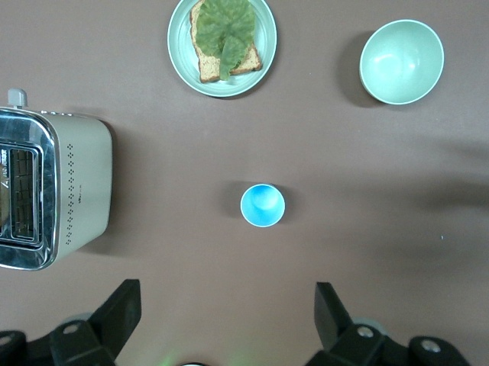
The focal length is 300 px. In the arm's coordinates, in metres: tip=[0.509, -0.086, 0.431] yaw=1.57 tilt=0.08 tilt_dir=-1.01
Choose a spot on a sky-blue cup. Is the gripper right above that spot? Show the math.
Sky-blue cup: pixel (262, 201)
Where the gripper would land: (257, 189)
Gap right in the image ≈ 0.010 m
Gap up in the image ≈ -0.027 m
Image right, in the arm's axes = (cos(yaw), sin(yaw)) = (cos(1.57), sin(1.57)) = (0.001, 1.000)
Image up, in the arm's axes = (-sin(yaw), cos(yaw)) = (-1.000, 0.001)
Move = gap right * image right + gap up * image up = 0.010 * (0.001, 1.000) + (-0.027) * (-1.000, 0.001) = (0.027, 0.010) m
Target = tip + move = (0.509, -0.086) + (0.027, 0.010) = (0.536, -0.076) m
Length of the move = sqrt(0.027^2 + 0.010^2) = 0.029 m
Lined up (within 0.02 m)? 0.029 >= 0.02, so no
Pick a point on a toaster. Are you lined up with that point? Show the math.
Toaster: pixel (55, 154)
Where the gripper would land: (257, 189)
Gap right in the image ≈ -0.290 m
Gap up in the image ≈ 0.079 m
Image right, in the arm's axes = (cos(yaw), sin(yaw)) = (cos(1.57), sin(1.57)) = (0.001, 1.000)
Image up, in the arm's axes = (-sin(yaw), cos(yaw)) = (-1.000, 0.001)
Move = gap right * image right + gap up * image up = -0.290 * (0.001, 1.000) + 0.079 * (-1.000, 0.001) = (-0.079, -0.290) m
Target = tip + move = (0.509, -0.086) + (-0.079, -0.290) = (0.430, -0.376) m
Length of the move = sqrt((-0.079)^2 + (-0.290)^2) = 0.301 m
Lined up (within 0.02 m)? 0.301 >= 0.02, so no
